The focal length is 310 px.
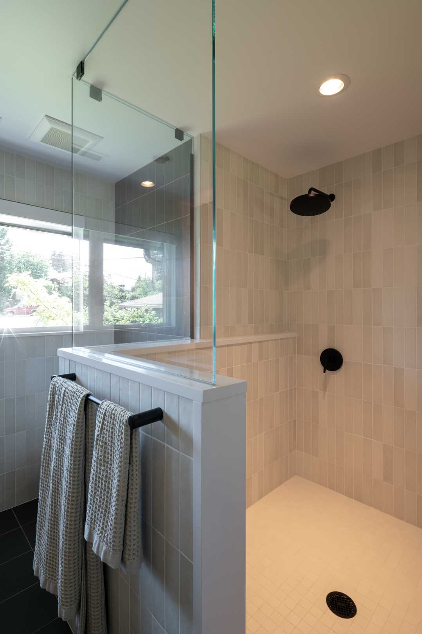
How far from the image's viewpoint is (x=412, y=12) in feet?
3.59

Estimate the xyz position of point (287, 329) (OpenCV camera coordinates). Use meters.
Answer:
(0.62, 0.10, 2.49)

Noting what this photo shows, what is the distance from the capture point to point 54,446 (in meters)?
1.11

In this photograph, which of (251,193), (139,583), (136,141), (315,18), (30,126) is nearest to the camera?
(139,583)

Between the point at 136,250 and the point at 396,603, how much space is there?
6.33 feet

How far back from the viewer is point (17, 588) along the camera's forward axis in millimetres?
1434

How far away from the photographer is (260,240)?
2.26 metres

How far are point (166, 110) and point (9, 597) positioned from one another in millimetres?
2377

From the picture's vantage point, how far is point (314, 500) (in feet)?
6.98

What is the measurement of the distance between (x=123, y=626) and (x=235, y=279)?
170 cm

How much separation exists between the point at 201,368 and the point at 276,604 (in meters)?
1.30

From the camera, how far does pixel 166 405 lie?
792 mm

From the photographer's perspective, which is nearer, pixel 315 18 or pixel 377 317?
pixel 315 18

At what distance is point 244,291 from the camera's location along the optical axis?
2.13 meters

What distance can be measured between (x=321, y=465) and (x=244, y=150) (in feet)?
7.53

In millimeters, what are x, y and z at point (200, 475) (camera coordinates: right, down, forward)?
(-23, 353, 686)

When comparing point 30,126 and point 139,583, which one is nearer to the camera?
point 139,583

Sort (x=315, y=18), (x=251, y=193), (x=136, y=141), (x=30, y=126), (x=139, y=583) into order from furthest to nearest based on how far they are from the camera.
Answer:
(x=251, y=193) > (x=30, y=126) > (x=136, y=141) > (x=315, y=18) > (x=139, y=583)

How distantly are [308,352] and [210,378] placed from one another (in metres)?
1.77

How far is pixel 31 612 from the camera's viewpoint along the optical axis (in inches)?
52.1

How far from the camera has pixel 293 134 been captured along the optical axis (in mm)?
1854

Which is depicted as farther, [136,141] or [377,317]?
[377,317]

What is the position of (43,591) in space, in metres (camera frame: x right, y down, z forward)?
(-0.78, 1.27, 1.43)
